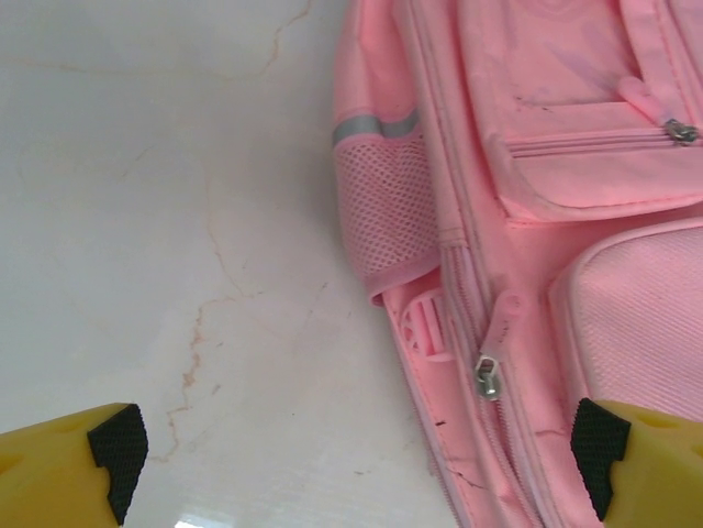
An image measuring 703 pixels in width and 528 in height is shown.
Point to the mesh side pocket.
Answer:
(380,210)

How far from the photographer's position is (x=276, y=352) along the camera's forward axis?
0.808 ft

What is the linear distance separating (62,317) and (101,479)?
0.197 metres

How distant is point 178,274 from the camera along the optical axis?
0.249 m

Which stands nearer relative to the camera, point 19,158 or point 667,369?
point 667,369

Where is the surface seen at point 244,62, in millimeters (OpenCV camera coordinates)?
(-69, -130, 277)

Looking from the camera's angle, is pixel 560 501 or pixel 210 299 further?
pixel 210 299

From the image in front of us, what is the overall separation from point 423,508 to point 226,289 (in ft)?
0.542

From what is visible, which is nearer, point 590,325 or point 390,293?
point 590,325

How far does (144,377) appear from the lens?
0.238m

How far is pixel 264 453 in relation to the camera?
23.6cm

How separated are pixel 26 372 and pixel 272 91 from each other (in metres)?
0.215

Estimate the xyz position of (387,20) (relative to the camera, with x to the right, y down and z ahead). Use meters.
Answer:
(0.019, -0.130, 0.230)

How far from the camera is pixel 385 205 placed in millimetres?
215

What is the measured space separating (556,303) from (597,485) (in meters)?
0.107

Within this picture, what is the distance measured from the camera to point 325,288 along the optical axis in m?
0.255

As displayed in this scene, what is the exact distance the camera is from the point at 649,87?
21.1cm

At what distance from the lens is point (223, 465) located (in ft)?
0.765
